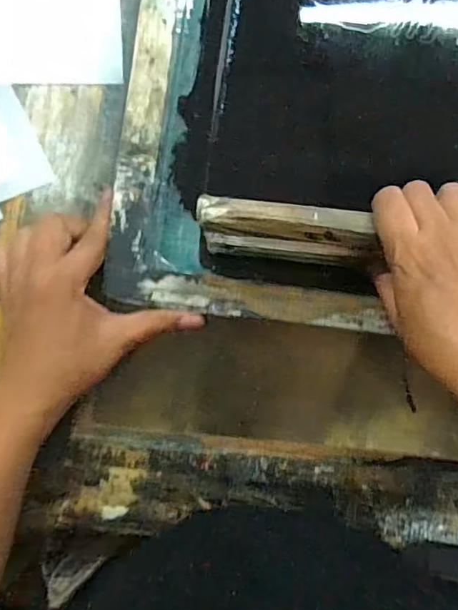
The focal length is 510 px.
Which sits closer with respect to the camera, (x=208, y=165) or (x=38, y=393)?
(x=38, y=393)

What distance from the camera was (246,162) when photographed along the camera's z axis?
0.444 meters

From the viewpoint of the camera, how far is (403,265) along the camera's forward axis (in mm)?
315

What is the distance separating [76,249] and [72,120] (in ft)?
0.405

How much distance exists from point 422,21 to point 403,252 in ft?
0.844

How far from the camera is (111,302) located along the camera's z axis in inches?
15.82

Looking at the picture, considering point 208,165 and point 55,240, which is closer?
point 55,240

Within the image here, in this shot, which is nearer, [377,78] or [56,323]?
[56,323]

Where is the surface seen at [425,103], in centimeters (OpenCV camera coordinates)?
(18.2, -18.6, 43.9)

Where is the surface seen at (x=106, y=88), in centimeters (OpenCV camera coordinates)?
(-10.0, -18.4, 44.2)

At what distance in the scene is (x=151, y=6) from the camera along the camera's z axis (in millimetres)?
407

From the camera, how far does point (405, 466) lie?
1.399ft

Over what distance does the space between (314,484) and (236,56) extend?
14.61 inches

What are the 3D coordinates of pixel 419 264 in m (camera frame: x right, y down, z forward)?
(0.122, -0.026, 0.309)

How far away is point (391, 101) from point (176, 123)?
0.195 metres

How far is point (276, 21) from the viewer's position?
0.431 metres

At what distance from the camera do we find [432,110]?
440mm

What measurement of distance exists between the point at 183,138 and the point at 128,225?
0.305ft

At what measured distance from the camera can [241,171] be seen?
1.457 ft

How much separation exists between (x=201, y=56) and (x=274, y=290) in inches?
8.36

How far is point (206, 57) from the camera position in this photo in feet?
1.424
